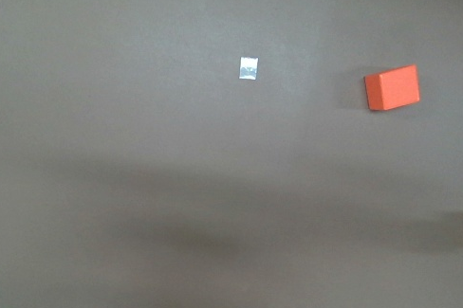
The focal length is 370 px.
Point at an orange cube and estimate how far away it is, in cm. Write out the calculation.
Location: (392, 88)
Edges: (388, 70), (397, 106)
Size in the image = √((397 - 388)² + (106 - 70)²) = 37 px
Actual size ≈ 4.9 cm
Distance = focal length × actual size / size in the image = 370 × 4.9 / 37 = 49.0 cm
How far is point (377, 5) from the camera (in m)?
0.505
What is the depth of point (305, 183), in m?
0.569
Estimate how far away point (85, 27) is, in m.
0.515
